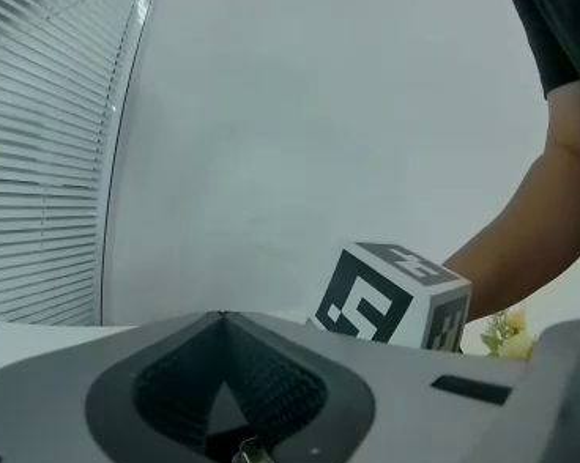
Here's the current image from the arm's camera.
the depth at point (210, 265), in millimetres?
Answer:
643 mm
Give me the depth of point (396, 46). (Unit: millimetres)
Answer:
633 mm
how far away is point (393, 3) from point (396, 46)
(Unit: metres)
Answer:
0.188 m
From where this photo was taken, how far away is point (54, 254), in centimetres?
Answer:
36.1 cm
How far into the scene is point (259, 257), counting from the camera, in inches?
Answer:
26.6 in
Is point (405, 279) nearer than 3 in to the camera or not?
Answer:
No
